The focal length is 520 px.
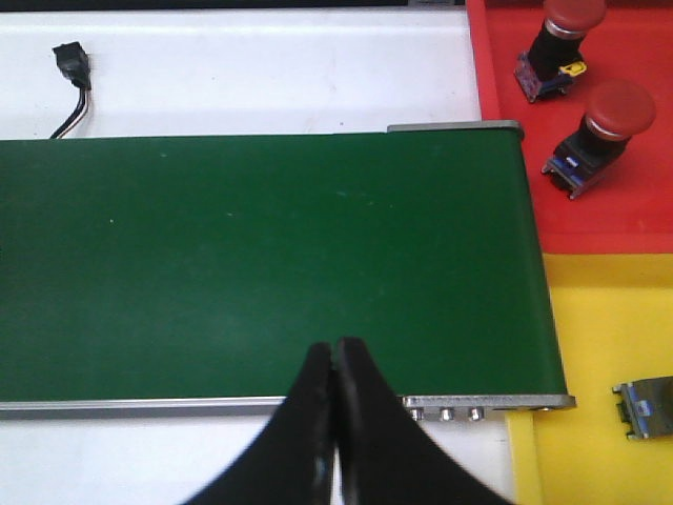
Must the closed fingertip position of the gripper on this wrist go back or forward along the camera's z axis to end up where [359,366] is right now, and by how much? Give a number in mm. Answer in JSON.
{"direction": "back", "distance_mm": 18}

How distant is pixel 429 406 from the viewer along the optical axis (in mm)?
242

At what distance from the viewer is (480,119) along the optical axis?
396mm

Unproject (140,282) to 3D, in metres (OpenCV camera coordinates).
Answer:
(-0.101, 0.022, 0.272)

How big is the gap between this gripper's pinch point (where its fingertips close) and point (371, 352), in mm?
139

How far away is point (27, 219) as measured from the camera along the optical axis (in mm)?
289

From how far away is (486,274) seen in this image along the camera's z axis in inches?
10.58

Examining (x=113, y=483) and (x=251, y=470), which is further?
(x=113, y=483)

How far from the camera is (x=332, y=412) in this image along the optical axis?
0.285 feet

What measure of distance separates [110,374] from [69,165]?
127 mm

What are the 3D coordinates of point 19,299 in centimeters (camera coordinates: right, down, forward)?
(-16.2, 3.0, 27.0)

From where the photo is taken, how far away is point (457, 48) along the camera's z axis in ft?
1.388

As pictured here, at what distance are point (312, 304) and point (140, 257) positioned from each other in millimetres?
97

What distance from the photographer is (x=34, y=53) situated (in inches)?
16.98

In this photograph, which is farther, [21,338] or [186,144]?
[186,144]

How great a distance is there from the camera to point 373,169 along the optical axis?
0.296 metres

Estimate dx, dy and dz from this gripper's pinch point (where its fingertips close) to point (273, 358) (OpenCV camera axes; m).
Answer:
(-0.032, 0.026, 0.137)

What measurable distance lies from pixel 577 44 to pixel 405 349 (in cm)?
24.6

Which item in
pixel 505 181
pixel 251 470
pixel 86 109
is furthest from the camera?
pixel 86 109

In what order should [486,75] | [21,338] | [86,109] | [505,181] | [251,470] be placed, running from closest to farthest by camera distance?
1. [251,470]
2. [21,338]
3. [505,181]
4. [486,75]
5. [86,109]

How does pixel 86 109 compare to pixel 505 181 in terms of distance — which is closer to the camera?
pixel 505 181

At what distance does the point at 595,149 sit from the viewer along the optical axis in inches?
12.76

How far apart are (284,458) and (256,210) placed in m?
0.225

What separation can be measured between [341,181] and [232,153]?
66 mm

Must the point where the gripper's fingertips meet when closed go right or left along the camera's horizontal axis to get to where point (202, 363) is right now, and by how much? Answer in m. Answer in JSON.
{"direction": "left", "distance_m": 0.067}

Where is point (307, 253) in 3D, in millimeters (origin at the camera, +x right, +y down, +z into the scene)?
(-14, 7, 277)

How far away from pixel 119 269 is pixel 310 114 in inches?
7.58
